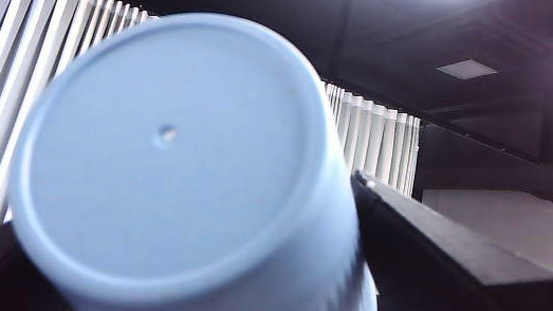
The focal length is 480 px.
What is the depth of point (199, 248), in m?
0.077
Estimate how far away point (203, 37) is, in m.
0.101
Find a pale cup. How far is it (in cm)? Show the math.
Position in the image: (172, 166)
Opposite edges: (10, 179), (349, 179)
Size in pixels = 349 − 10 = 339 px
Physical size ≈ 6.4 cm
Distance = focal length × physical size ÷ size in pixels = 480 × 6.4 ÷ 339 = 9.1 cm
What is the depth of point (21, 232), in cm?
8.3
